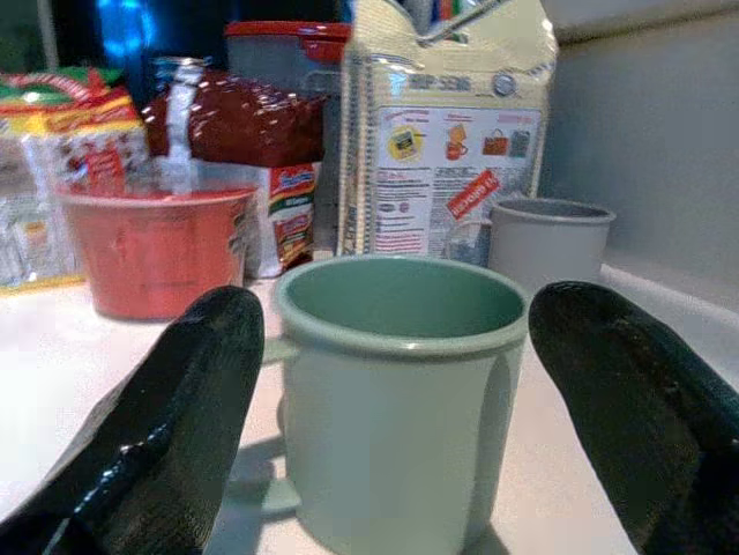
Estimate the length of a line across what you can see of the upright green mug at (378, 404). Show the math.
Real size ~ 7.5 cm
Endpoints: (283, 404), (513, 404)
Size in the image = 513 - 283 = 230 px
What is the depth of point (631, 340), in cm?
7.1
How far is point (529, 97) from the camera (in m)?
0.353
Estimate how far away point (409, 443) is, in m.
0.134
